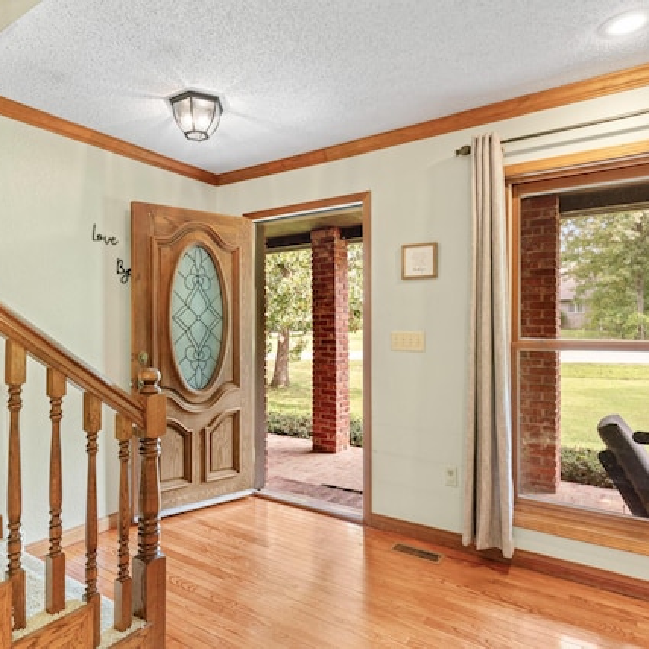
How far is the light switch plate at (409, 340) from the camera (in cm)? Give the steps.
Opposite edges: (390, 341), (424, 341)
Physical span ≈ 21.8 cm
Apparent span = 424 − 390 = 34 px
Focal length ≈ 480 px
Distance = focal length × physical span / apparent span = 480 × 21.8 / 34 = 307.8 cm
